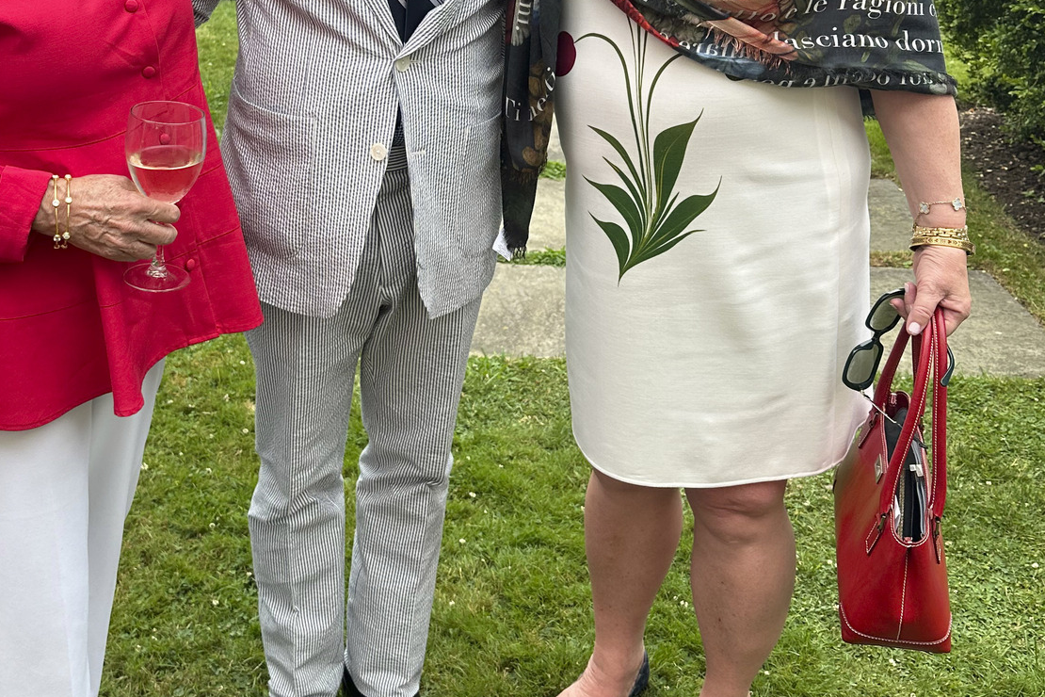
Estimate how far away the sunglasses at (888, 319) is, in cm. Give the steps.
Opposite edges: (844, 363), (954, 363)
True size ≈ 20.8 cm
Apparent size = 954 - 844 = 110 px
Focal length ≈ 1230 px
Depth = focal length * true size / apparent size = 1230 * 20.8 / 110 = 232.6 cm
